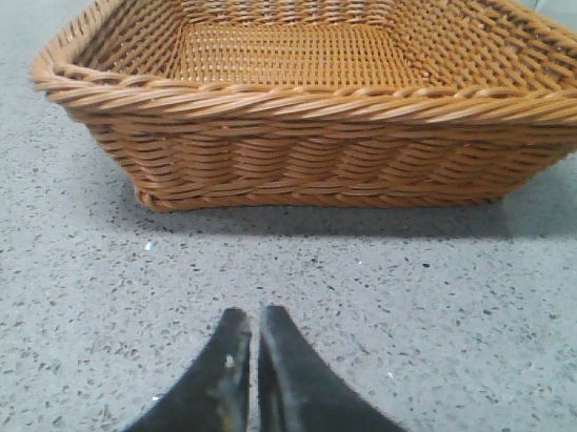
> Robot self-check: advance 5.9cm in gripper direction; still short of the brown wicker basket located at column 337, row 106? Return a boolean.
True
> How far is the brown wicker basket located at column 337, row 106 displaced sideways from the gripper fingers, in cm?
Maybe 3.0cm to the right.
